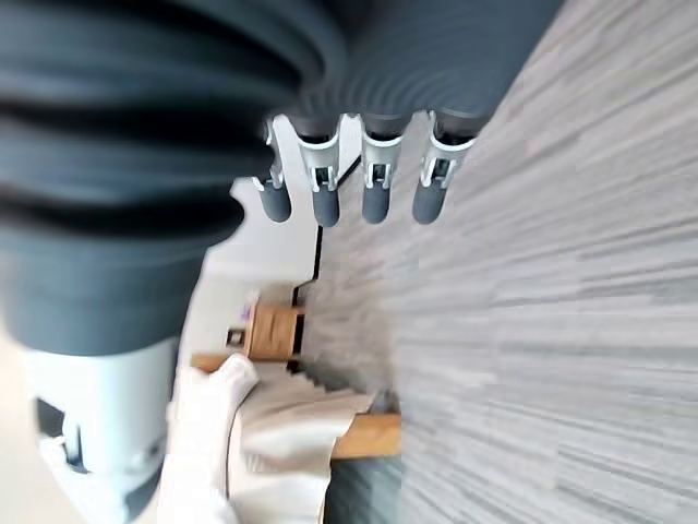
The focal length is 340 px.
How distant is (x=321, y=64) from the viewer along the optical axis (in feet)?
0.22

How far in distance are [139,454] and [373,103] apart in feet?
0.44

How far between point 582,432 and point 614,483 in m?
0.08

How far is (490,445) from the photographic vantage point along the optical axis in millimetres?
743

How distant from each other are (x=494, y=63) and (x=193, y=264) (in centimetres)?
8.3

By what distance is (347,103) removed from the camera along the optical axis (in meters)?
0.08

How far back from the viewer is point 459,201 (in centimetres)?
93.3

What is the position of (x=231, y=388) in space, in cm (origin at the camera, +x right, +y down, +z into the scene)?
(-33.5, 36.3, 114.5)

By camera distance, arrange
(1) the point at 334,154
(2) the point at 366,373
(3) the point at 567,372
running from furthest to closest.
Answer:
1. (2) the point at 366,373
2. (3) the point at 567,372
3. (1) the point at 334,154

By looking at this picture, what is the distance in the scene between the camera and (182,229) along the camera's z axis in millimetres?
72

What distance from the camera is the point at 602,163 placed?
0.61 metres

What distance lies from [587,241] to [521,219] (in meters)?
0.15

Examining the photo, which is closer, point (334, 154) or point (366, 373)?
point (334, 154)

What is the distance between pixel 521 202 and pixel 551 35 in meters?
0.36

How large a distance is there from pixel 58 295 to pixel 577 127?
0.85 metres

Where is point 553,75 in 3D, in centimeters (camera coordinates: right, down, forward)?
(46.7, -42.9, 72.9)

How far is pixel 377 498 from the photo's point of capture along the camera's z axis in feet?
3.50

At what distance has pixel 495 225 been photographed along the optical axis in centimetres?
81.2

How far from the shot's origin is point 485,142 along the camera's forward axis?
0.88 meters

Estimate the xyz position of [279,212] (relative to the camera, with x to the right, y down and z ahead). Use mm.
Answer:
(-27, -34, 178)

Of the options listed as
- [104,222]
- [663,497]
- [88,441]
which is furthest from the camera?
[663,497]

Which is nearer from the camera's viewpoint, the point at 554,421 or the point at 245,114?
the point at 245,114

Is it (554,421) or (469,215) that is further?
(469,215)
